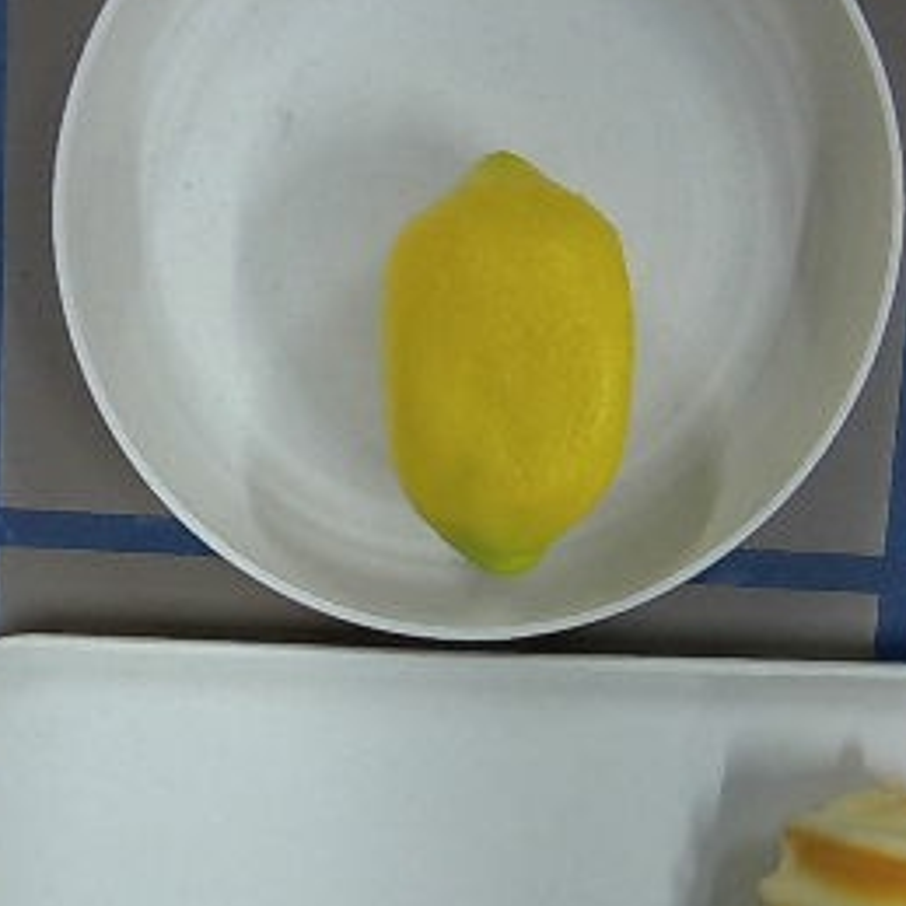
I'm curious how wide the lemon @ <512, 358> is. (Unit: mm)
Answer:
about 55 millimetres
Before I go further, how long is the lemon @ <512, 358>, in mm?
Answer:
about 98 millimetres
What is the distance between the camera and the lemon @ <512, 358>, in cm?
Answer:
about 35.3 centimetres
